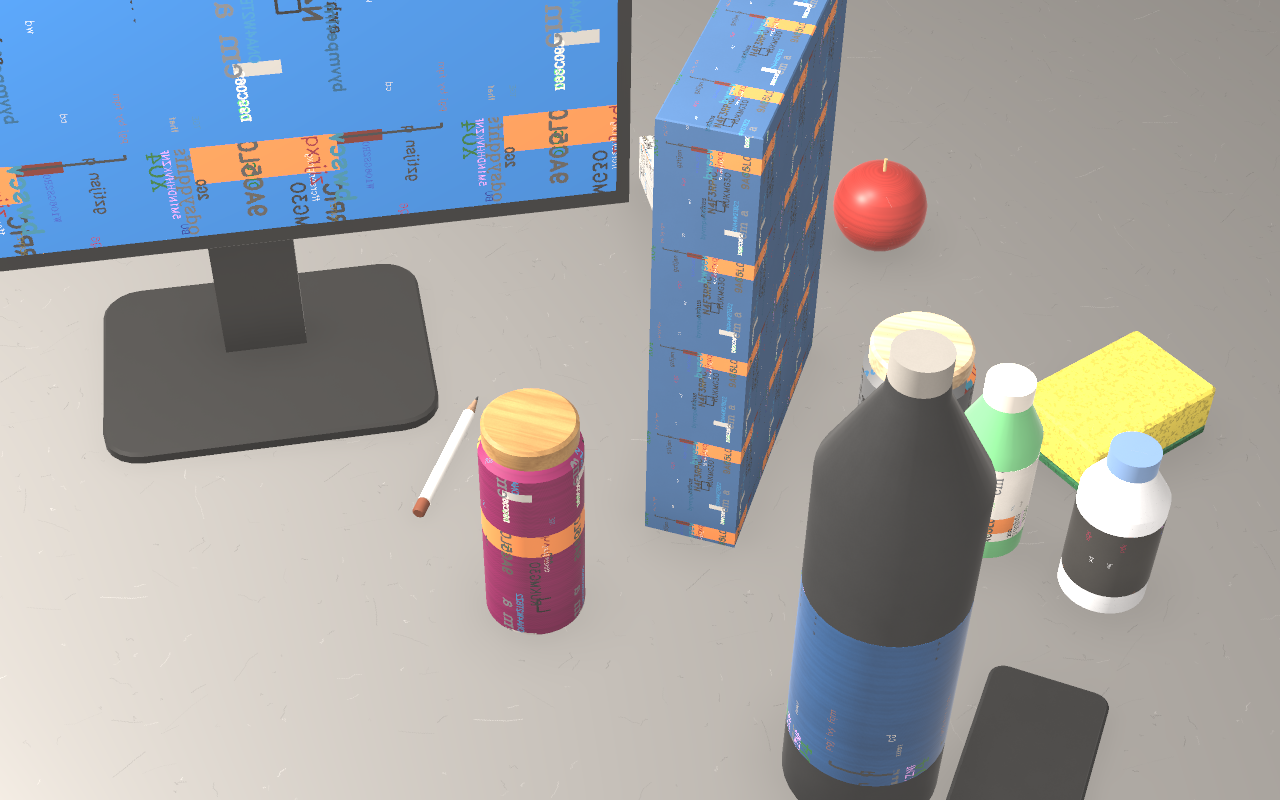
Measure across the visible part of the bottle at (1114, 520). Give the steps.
Actual span ≈ 5.3 cm
Endpoints: (1072, 510), (1162, 533)
Apparent span = √((1162 − 1072)² + (533 − 510)²) = 93 px
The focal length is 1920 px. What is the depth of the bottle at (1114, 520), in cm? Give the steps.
Distance = focal length × actual span / apparent span = 1920 × 5.3 / 93 = 109.4 cm
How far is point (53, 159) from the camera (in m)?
1.171
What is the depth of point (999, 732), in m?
1.089
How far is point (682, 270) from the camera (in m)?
1.064
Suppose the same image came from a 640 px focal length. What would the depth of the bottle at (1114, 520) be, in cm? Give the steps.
Distance = focal length × actual span / apparent span = 640 × 5.3 / 93 = 36.5 cm
